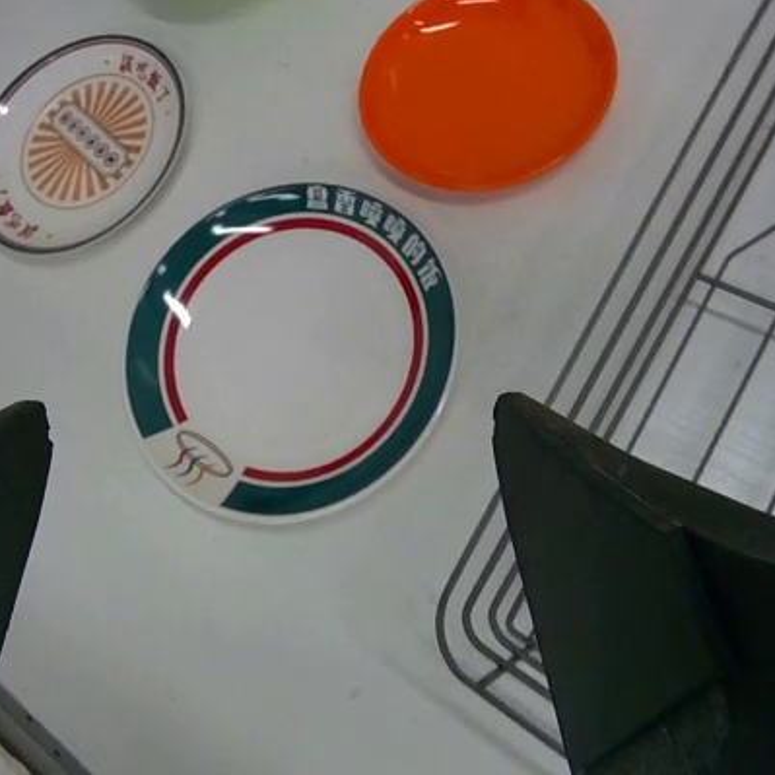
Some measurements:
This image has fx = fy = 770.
- If you cut the picture in two and binned the half with the part of the dish rack at (744,352), which half, left or right, did you bin? Return JSON.
- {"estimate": "right"}
- If the dish rack at (744,352) swapped spots with whatever lies at the centre of the frame, would the dish rack at (744,352) head right or left? Return JSON.
- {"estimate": "left"}
